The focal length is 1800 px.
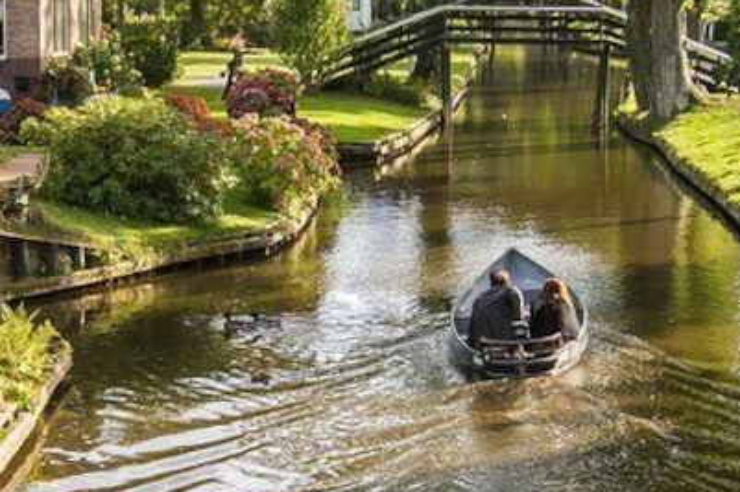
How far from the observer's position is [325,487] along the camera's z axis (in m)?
17.5

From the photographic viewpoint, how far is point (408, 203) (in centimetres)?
3809

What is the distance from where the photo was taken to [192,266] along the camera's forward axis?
1181 inches

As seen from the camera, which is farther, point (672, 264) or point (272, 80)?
point (272, 80)

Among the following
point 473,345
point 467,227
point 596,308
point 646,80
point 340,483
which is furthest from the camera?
point 646,80

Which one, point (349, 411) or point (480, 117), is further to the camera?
point (480, 117)

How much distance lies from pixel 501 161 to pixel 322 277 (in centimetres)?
1802

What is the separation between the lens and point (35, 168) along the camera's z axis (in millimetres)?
30968

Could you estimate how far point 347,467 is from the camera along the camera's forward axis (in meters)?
18.2

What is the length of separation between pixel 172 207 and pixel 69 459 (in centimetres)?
1293

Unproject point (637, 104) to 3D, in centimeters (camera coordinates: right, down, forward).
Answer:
(820, -435, 5570)

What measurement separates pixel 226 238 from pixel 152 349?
7.26m

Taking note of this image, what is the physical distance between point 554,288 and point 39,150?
14250 millimetres

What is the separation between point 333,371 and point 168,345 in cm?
280

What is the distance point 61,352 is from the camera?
72.6ft

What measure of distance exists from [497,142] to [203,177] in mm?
20808

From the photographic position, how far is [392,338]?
952 inches

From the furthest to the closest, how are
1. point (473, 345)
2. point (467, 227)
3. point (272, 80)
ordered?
point (272, 80) → point (467, 227) → point (473, 345)

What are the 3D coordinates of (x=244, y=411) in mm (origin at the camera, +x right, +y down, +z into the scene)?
(-1425, 1887, 20372)

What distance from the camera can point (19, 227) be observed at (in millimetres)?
27542

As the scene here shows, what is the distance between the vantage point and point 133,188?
31451 millimetres

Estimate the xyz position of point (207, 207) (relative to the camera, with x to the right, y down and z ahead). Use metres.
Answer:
(-2.85, -0.68, 31.55)

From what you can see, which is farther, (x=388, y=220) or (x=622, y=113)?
(x=622, y=113)
